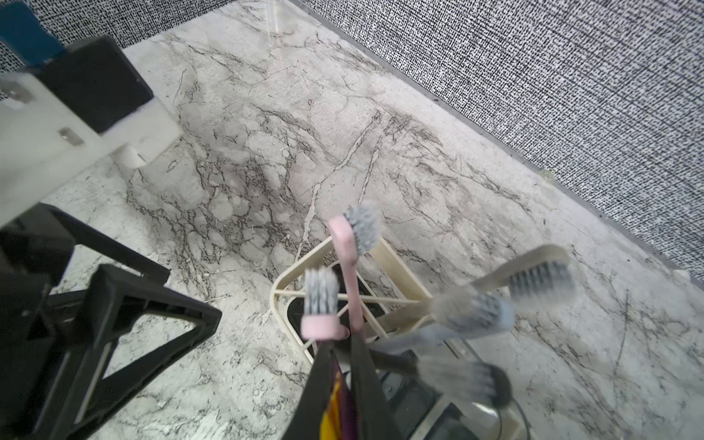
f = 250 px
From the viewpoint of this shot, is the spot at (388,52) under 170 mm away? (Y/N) N
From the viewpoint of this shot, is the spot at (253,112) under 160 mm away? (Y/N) N
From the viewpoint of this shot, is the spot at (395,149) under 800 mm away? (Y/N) Y
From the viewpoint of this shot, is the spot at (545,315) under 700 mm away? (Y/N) Y
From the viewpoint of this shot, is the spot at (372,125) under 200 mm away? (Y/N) N
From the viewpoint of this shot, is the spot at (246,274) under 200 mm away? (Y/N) N
